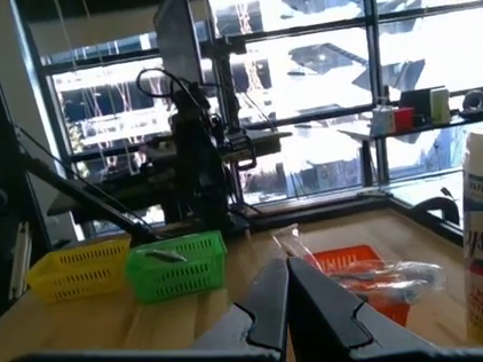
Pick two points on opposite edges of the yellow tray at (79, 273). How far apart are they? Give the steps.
True size ~ 15.1 cm
Edge pixels: (28, 282), (124, 263)
Size in pixels = sqrt((124 - 28)**2 + (282 - 263)**2) = 98 px
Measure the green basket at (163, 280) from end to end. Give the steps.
True size ~ 14.2 cm
Edge pixels: (127, 277), (223, 257)
Size in pixels = sqrt((223 - 127)**2 + (277 - 257)**2) = 98 px
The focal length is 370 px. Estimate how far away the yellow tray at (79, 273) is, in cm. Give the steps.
Distance from the camera = focal length * true size / size in pixels = 370 * 15.1 / 98 = 57.0 cm
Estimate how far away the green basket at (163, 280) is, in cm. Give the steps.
Distance from the camera = focal length * true size / size in pixels = 370 * 14.2 / 98 = 53.6 cm
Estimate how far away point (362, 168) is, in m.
2.767
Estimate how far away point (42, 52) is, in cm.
341.5
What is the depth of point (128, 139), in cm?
350.9
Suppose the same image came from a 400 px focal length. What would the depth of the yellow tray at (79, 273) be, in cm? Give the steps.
Distance from the camera = focal length * true size / size in pixels = 400 * 15.1 / 98 = 61.6 cm
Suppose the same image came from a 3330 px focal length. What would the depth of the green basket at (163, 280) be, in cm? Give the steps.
Distance from the camera = focal length * true size / size in pixels = 3330 * 14.2 / 98 = 482.5 cm
